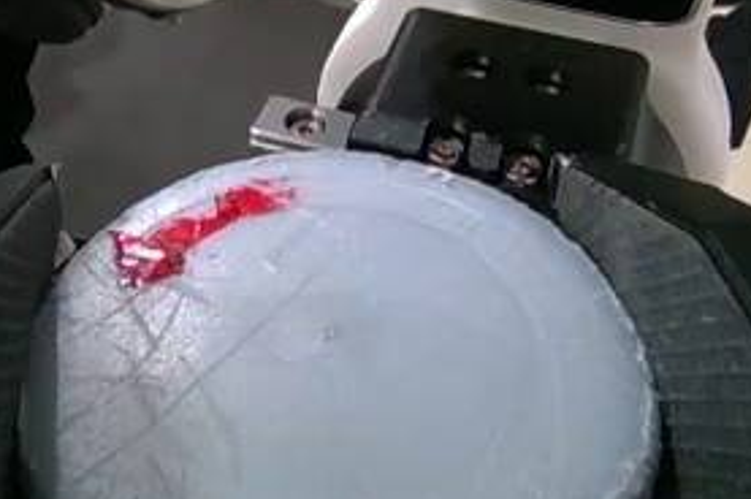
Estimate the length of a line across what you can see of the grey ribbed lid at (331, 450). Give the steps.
True span: about 4.4 cm
Edges: (23, 450), (657, 450)
Span in pixels = 657 - 23 = 634 px
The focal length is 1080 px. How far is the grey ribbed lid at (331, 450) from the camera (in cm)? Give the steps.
Distance from the camera = focal length * true span / span in pixels = 1080 * 4.4 / 634 = 7.5 cm
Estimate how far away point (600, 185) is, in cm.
9.1
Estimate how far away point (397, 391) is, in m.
0.075
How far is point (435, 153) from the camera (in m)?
0.143
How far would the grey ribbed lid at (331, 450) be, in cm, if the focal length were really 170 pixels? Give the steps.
Distance from the camera = focal length * true span / span in pixels = 170 * 4.4 / 634 = 1.2 cm
